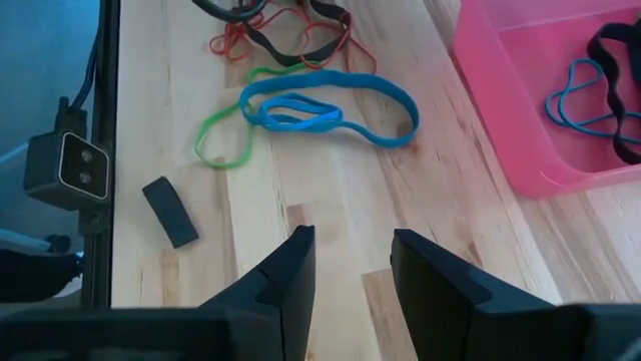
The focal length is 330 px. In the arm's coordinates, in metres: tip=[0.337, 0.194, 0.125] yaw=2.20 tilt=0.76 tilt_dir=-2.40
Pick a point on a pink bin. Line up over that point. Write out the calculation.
Pink bin: at (522, 38)
Where the gripper would land: (360, 280)
Gap right in the picture ≈ 0.163 m
Gap up in the picture ≈ 0.222 m
Picture right, in the arm's axes = (cos(yaw), sin(yaw)) = (cos(2.20), sin(2.20)) = (-0.589, 0.808)
Picture up, in the arm's axes = (-sin(yaw), cos(yaw)) = (-0.808, -0.589)
Move = gap right * picture right + gap up * picture up = 0.163 * (-0.589, 0.808) + 0.222 * (-0.808, -0.589) = (-0.275, 0.001) m
Goal = tip + move = (0.337, 0.194) + (-0.275, 0.001) = (0.062, 0.195) m
Length of the move = sqrt((-0.275)^2 + 0.001^2) = 0.275 m
Lined up before the move (within 0.02 m)? 0.275 >= 0.02, so no
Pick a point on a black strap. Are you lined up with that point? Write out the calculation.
Black strap: at (624, 33)
Where the gripper would land: (360, 280)
Gap right in the picture ≈ 0.250 m
Gap up in the picture ≈ 0.216 m
Picture right, in the arm's axes = (cos(yaw), sin(yaw)) = (cos(2.20), sin(2.20)) = (-0.589, 0.808)
Picture up, in the arm's axes = (-sin(yaw), cos(yaw)) = (-0.808, -0.589)
Move = gap right * picture right + gap up * picture up = 0.250 * (-0.589, 0.808) + 0.216 * (-0.808, -0.589) = (-0.322, 0.075) m
Goal = tip + move = (0.337, 0.194) + (-0.322, 0.075) = (0.015, 0.269) m
Length of the move = sqrt((-0.322)^2 + 0.075^2) = 0.331 m
Lined up (within 0.02 m)? 0.331 >= 0.02, so no
